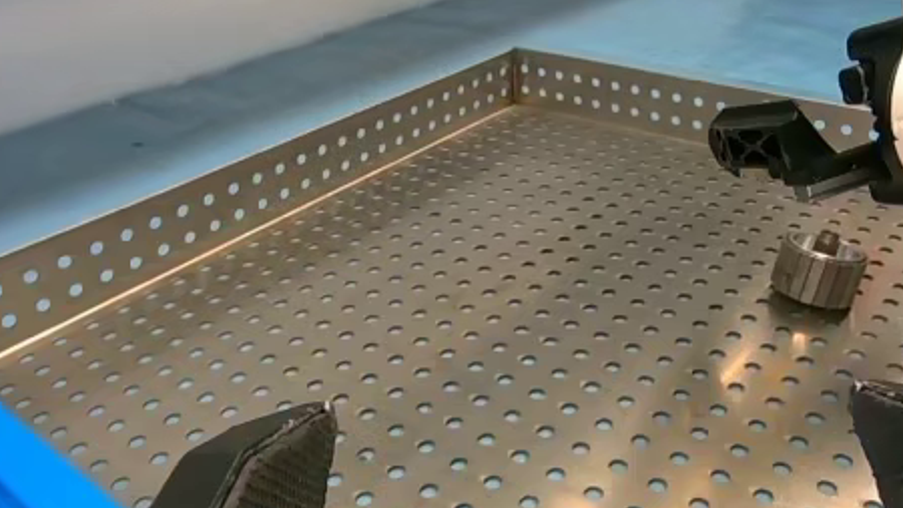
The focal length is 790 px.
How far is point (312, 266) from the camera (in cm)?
37.2
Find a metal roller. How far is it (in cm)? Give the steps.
Pixel: (821, 266)
Endpoints: (778, 254), (858, 281)
Size in the image = √((858 - 778)² + (281 - 254)²) = 84 px
Physical size ≈ 3.4 cm
Depth = focal length · physical size / size in the image = 790 · 3.4 / 84 = 32.0 cm
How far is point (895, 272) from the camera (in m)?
0.350
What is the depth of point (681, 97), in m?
0.464
